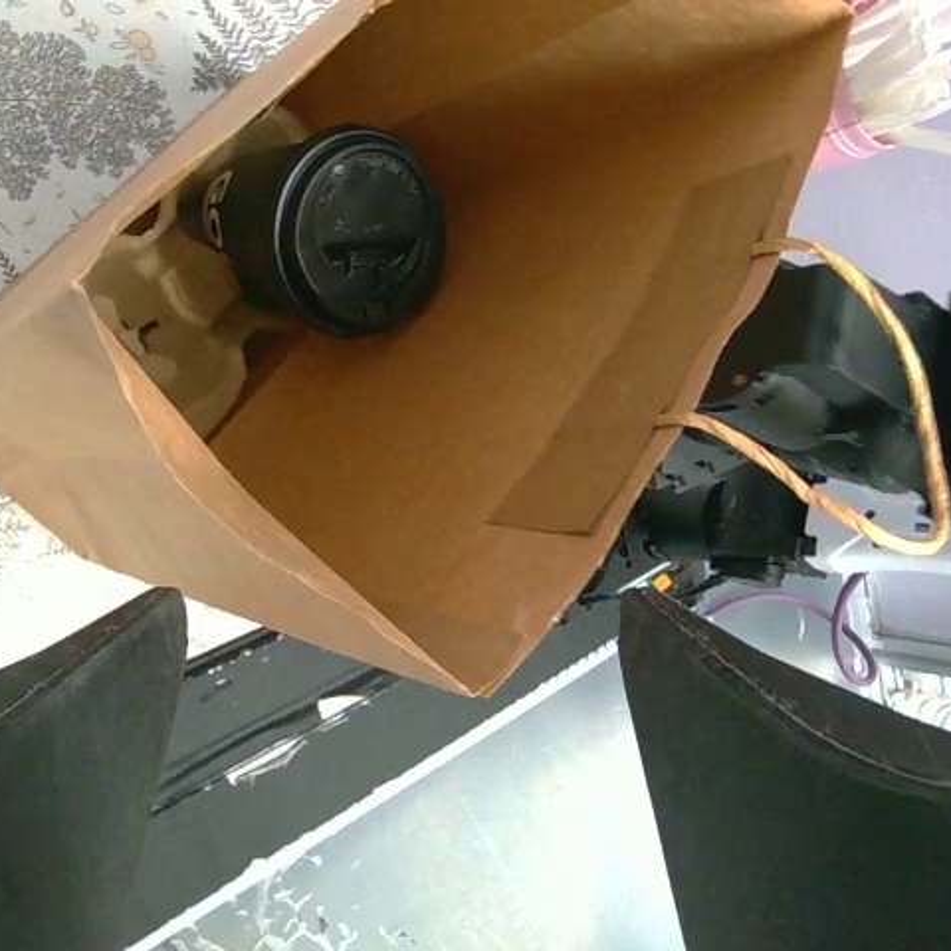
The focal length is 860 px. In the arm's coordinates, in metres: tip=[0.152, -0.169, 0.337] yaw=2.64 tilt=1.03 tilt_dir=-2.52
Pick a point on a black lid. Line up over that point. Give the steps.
Black lid: pixel (359, 226)
Spot straight below the gripper: (273, 569)
Gap right in the image ≈ 0.108 m
Gap up in the image ≈ 0.131 m
Image right, in the arm's axes = (cos(yaw), sin(yaw)) = (cos(2.64), sin(2.64)) = (-0.877, 0.481)
Image up, in the arm's axes = (-sin(yaw), cos(yaw)) = (-0.481, -0.877)
Move = gap right × image right + gap up × image up = 0.108 × (-0.877, 0.481) + 0.131 × (-0.481, -0.877) = (-0.158, -0.063) m
New position = tip + move = (0.152, -0.169) + (-0.158, -0.063) = (-0.006, -0.232) m
Length of the move = √((-0.158)² + (-0.063)²) = 0.170 m
Lined up before moving (within 0.02 m)? 0.170 ≥ 0.02, so no
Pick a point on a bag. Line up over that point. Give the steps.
Bag: pixel (393, 510)
Spot straight below the gripper: (273, 569)
Gap right in the image ≈ 0.088 m
Gap up in the image ≈ 0.010 m
Image right, in the arm's axes = (cos(yaw), sin(yaw)) = (cos(2.64), sin(2.64)) = (-0.877, 0.481)
Image up, in the arm's axes = (-sin(yaw), cos(yaw)) = (-0.481, -0.877)
Move = gap right × image right + gap up × image up = 0.088 × (-0.877, 0.481) + 0.010 × (-0.481, -0.877) = (-0.082, 0.034) m
New position = tip + move = (0.152, -0.169) + (-0.082, 0.034) = (0.070, -0.135) m
Length of the move = √((-0.082)² + 0.034²) = 0.089 m
Lined up before moving (within 0.02 m)? 0.089 ≥ 0.02, so no
